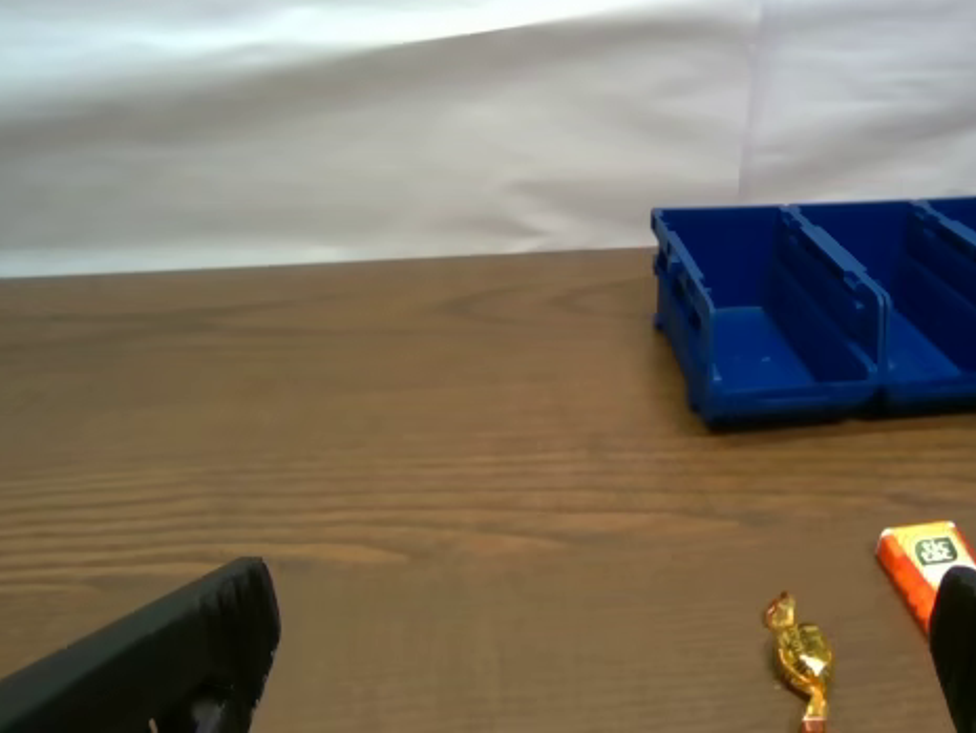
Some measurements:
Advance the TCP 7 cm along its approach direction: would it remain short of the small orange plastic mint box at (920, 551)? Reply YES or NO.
YES

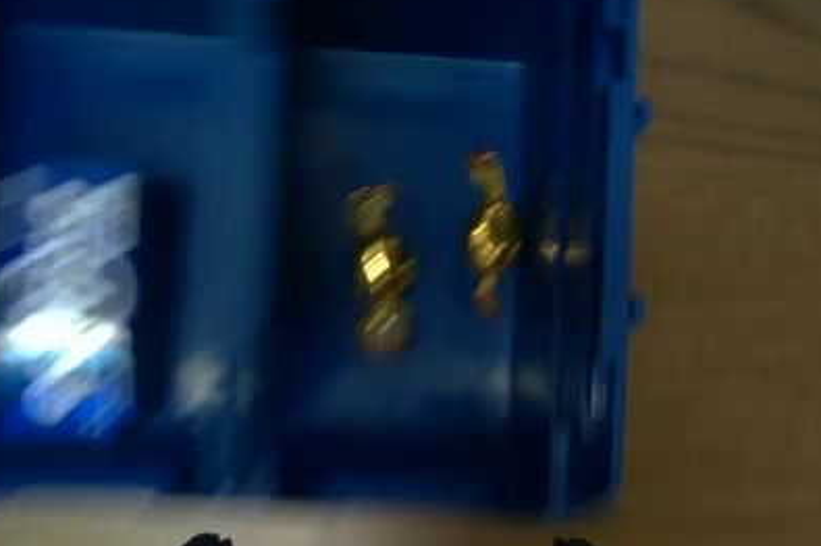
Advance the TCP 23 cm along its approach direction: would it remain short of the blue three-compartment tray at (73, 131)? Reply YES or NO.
NO

